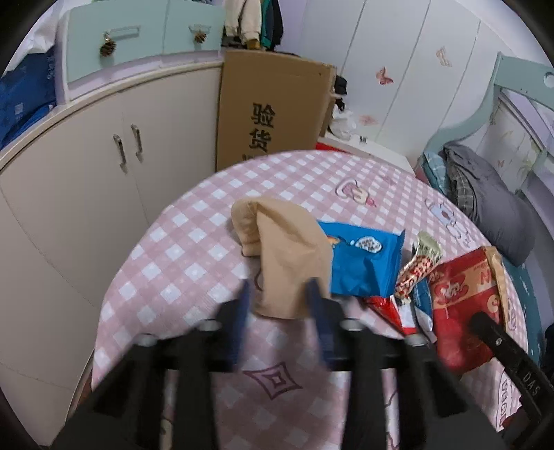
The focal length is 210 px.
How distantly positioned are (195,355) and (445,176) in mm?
1528

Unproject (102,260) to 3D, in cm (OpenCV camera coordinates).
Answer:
(-56.9, 9.3, 50.9)

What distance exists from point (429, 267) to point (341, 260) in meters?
0.09

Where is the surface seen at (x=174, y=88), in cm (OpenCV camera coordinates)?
(-35.2, -48.0, 53.4)

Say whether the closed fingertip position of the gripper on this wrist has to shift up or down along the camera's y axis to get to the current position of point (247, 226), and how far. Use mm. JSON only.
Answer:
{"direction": "up", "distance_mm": 38}

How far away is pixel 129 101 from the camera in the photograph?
0.40m

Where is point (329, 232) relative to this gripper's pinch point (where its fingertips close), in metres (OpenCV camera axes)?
(0.038, -0.034, 0.025)

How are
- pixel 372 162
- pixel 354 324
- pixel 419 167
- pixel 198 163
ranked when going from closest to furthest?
pixel 354 324
pixel 372 162
pixel 198 163
pixel 419 167

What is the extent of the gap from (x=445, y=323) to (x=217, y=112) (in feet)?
3.48

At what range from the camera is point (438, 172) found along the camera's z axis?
1.09 m

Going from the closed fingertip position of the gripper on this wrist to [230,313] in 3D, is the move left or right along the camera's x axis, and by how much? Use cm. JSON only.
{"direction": "left", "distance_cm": 2.1}

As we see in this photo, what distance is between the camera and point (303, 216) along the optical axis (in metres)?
0.13

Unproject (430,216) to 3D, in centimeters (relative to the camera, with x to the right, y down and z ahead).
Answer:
(22.3, -2.1, 25.5)

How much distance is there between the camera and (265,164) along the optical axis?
250 mm

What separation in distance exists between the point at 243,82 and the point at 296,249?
86.9 cm

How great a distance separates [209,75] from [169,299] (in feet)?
2.92

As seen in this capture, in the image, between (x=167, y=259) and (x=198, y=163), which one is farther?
(x=198, y=163)

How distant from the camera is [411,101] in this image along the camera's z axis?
105.0 cm

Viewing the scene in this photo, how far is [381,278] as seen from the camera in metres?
0.12

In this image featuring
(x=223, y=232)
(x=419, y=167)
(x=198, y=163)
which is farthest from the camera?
(x=419, y=167)

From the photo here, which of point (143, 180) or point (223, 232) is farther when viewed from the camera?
point (143, 180)

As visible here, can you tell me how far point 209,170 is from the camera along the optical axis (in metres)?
1.05

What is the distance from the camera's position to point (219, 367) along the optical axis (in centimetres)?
6.4

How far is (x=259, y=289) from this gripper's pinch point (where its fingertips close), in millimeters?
20

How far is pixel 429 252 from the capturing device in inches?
6.12

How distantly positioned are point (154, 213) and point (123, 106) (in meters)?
0.44

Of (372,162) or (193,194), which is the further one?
(372,162)
